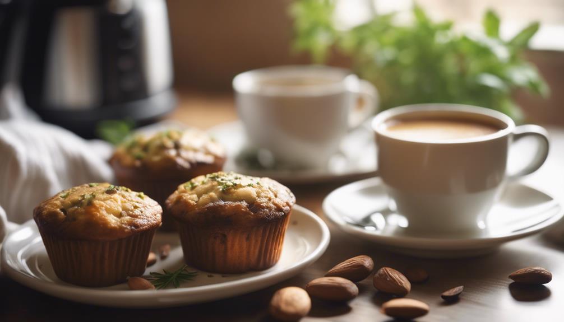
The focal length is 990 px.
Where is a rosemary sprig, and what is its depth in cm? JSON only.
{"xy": [171, 278], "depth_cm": 54.5}
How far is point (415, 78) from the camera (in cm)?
81.5
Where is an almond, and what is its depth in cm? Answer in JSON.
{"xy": [332, 289], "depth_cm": 52.3}
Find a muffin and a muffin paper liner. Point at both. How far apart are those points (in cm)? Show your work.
Muffin: pixel (231, 222), depth ≈ 55.0 cm
Muffin paper liner: pixel (232, 246), depth ≈ 55.3 cm
Offset across the image ≈ 1.4 cm
Depth offset = 55.3 − 55.0 = 0.3 cm
Total distance = √(offset across the image² + depth offset²) = √(1.4² + 0.3²) = 1.4 cm
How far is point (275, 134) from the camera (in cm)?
74.3
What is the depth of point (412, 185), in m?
0.596
